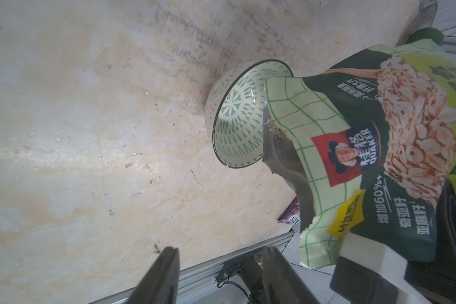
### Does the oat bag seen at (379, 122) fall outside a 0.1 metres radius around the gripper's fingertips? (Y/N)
Y

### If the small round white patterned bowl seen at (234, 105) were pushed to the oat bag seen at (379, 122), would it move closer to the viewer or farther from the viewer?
closer

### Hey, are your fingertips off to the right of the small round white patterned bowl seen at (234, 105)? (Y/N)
N

